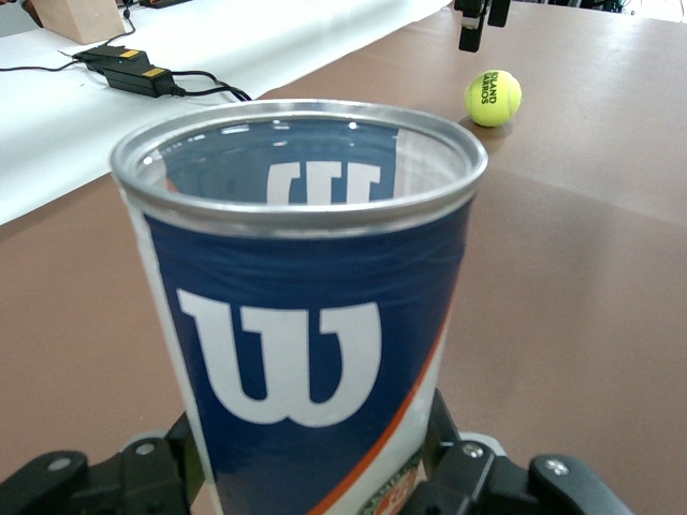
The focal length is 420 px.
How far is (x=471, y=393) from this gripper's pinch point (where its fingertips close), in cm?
13.8

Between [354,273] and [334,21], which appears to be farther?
[334,21]

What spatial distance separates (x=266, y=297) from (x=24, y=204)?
470 mm

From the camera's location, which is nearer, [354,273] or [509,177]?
[354,273]

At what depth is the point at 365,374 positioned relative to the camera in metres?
0.096

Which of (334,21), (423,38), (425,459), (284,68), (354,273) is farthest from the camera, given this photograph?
(334,21)

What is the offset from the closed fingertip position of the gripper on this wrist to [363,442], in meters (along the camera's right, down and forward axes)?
(0.015, -0.016, -0.059)

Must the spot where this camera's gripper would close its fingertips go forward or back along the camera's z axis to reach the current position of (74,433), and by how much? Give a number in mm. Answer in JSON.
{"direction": "forward", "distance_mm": 85}

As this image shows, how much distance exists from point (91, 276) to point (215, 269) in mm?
325

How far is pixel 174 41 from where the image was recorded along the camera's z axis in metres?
0.817

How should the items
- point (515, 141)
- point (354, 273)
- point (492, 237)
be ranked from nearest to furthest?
1. point (354, 273)
2. point (492, 237)
3. point (515, 141)

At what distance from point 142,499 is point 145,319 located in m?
0.254

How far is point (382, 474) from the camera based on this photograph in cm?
11.4

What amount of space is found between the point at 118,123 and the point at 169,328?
567 millimetres

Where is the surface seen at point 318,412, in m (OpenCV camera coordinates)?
(-0.007, 0.035, 0.098)

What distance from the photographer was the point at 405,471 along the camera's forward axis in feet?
0.401

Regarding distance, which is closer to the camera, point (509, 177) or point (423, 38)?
point (509, 177)

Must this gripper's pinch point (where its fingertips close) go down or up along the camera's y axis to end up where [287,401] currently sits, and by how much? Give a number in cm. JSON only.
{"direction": "up", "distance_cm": 3.0}

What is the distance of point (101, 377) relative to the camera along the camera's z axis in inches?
10.92

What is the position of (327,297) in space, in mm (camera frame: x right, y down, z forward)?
(-4, 7, 84)

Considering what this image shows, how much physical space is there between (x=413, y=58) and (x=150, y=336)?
646 millimetres

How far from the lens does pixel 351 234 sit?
0.079m

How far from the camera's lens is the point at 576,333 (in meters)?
0.298

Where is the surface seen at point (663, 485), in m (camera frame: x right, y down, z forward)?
(0.172, 0.121, 0.225)

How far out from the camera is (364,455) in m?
0.107

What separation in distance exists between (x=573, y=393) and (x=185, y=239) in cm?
27.0

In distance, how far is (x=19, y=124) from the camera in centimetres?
55.9
